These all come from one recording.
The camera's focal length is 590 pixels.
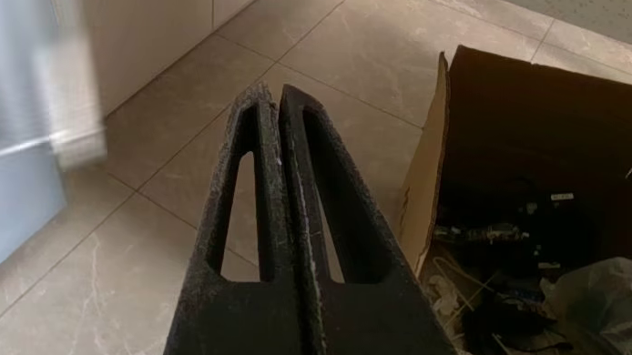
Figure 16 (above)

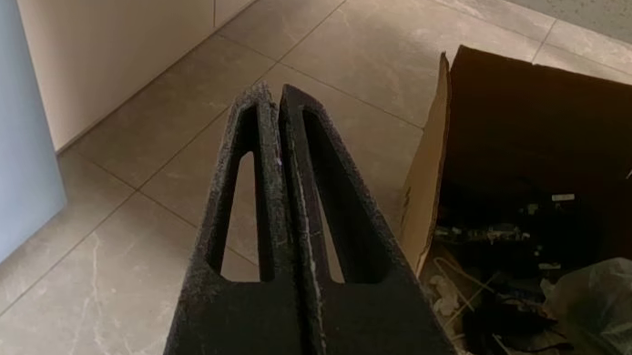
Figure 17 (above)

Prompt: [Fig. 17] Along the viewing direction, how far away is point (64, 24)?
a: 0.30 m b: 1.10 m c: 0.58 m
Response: b: 1.10 m

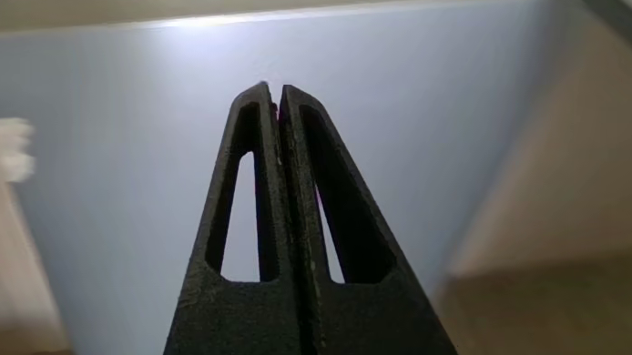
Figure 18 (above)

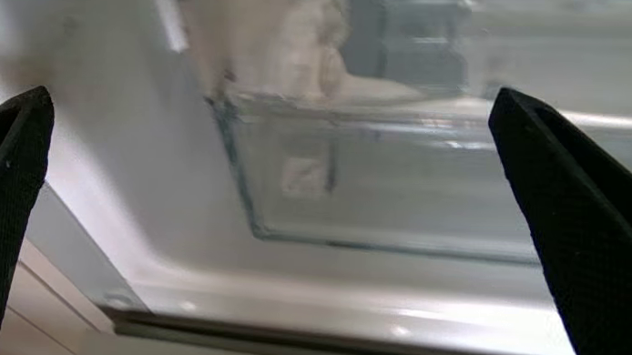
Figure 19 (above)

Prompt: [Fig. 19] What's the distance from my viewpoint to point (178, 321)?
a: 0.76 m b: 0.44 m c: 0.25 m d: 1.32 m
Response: c: 0.25 m

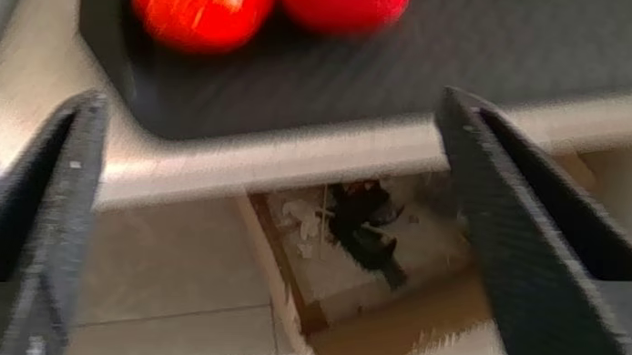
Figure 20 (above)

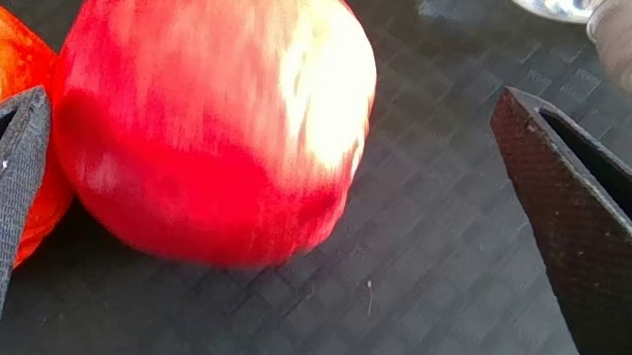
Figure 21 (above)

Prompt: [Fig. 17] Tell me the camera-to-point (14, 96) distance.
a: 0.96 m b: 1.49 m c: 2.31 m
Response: a: 0.96 m

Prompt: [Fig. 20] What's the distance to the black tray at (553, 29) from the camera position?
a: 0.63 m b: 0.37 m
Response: b: 0.37 m

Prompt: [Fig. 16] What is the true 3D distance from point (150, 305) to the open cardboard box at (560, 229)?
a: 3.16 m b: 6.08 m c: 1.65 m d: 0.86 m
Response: d: 0.86 m

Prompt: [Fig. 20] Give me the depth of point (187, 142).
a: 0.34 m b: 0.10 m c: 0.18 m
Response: a: 0.34 m

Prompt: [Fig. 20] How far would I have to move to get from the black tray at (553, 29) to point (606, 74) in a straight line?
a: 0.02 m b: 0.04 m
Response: b: 0.04 m

